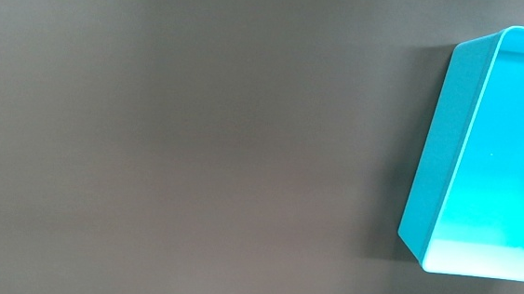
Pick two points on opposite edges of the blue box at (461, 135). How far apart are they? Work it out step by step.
Physical span ≈ 32.0 cm
Opposite edges: (461, 44), (461, 273)
Span in the image = 273 - 44 = 229 px
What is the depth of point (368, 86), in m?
0.520
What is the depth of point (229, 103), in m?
0.526
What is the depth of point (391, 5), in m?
0.485
